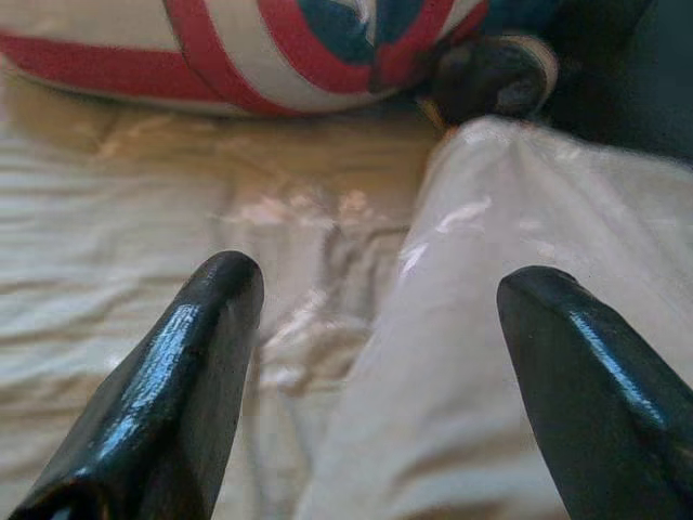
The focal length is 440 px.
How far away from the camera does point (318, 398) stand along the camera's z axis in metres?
0.371

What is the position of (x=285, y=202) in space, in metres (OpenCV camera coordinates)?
(-0.079, -0.070, 0.544)

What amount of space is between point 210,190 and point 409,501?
420 mm

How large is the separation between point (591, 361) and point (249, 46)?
560 mm

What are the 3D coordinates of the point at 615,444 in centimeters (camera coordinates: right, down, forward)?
(4.0, 2.8, 6.4)

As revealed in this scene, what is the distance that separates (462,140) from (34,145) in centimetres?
52.6

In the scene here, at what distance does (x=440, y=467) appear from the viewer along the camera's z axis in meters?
0.237

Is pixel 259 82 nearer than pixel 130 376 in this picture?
No

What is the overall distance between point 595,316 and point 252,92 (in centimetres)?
57.6

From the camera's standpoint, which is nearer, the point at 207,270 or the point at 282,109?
the point at 207,270

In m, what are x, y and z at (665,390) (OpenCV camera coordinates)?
(0.045, 0.019, 0.061)

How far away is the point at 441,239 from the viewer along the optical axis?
0.421 m

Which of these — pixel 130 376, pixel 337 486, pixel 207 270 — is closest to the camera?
pixel 130 376

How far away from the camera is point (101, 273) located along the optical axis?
0.410 m

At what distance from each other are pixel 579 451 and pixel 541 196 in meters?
0.454

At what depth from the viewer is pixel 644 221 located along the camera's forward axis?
0.466 meters

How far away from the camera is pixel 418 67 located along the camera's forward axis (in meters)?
0.647

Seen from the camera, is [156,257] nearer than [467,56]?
Yes

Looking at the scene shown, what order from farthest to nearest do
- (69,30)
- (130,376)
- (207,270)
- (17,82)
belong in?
(17,82) → (69,30) → (207,270) → (130,376)

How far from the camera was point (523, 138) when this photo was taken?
1.862ft

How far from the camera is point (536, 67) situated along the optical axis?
626 millimetres

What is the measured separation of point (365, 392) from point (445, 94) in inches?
19.97

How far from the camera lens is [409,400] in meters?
0.277
